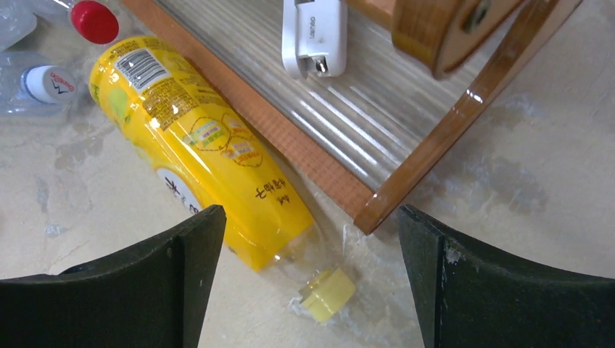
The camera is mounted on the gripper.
Q1. Does a leftward nudge carry the yellow bottle at <188, 134> toward the centre or away from the centre of the image?
A1. Away from the centre.

Q2. To set a sponge in the same half of the image as the red cap at <93, 17>, should the robot put it in the right or left half?
A2. Left.

Q3. If detections are sorted by top-left-origin y in ascending order, which comes first, the yellow bottle at <188, 134> or the red cap at <93, 17>?
A3. The red cap.

